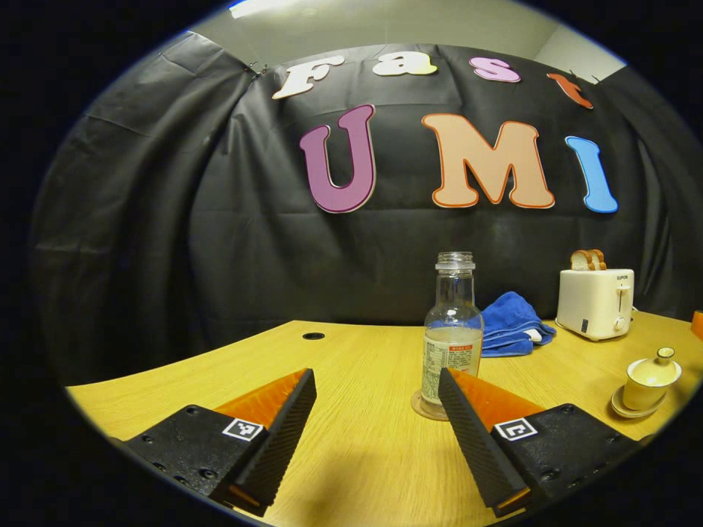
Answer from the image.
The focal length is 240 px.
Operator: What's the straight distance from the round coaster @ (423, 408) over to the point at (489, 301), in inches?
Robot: I'd say 16.3 inches.
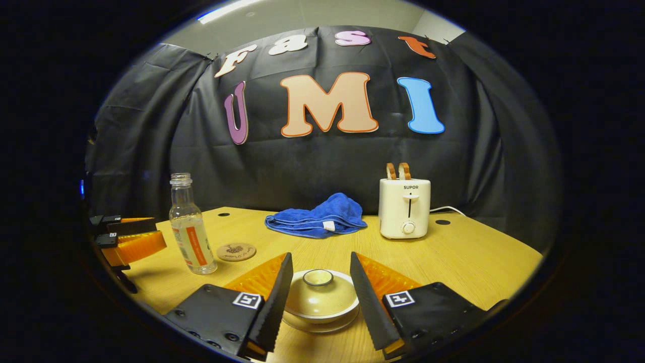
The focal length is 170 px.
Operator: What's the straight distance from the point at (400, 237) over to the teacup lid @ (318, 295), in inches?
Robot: I'd say 13.4 inches.
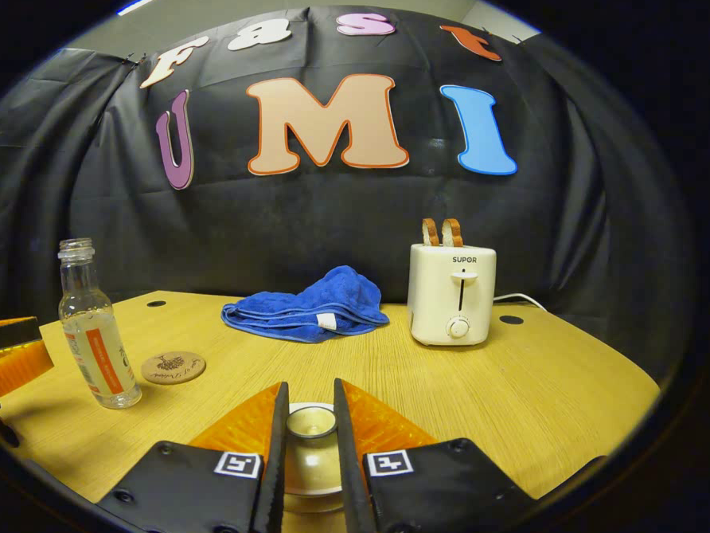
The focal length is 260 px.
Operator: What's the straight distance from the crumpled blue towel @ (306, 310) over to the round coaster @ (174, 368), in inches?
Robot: I'd say 11.0 inches.
